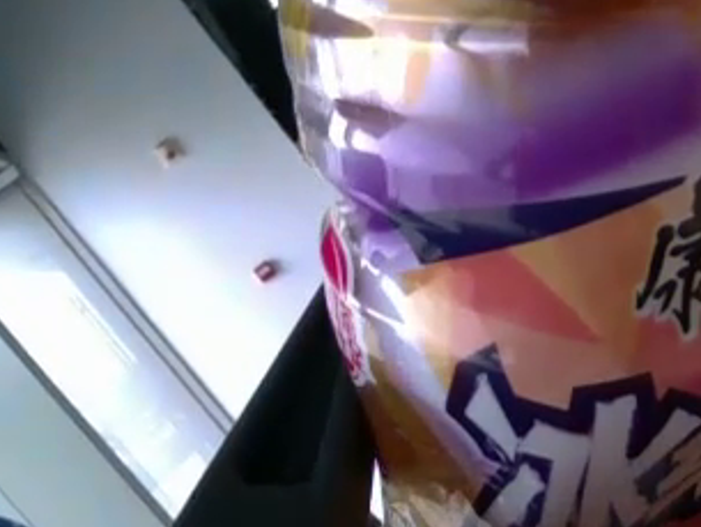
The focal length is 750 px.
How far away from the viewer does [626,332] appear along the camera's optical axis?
0.224 ft

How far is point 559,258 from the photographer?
0.066 meters

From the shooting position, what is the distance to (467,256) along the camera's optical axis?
0.070 metres

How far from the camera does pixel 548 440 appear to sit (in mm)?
75

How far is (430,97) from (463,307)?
2.0cm

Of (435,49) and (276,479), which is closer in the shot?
(435,49)

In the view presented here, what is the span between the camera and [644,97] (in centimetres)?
5.9

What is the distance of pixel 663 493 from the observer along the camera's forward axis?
0.255 ft

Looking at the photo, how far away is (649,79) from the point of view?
58 millimetres

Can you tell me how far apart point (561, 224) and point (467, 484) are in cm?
3.4

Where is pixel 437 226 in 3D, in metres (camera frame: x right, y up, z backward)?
(0.008, 0.003, -0.070)

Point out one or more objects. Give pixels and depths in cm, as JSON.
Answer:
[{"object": "tea bottle", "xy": [603, 242], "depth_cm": 6.5}]

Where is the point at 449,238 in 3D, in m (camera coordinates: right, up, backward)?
(0.009, 0.002, -0.070)

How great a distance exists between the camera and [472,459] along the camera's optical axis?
0.264 feet

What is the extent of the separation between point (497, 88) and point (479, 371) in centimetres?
2.8

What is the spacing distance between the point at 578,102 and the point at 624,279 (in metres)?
0.017
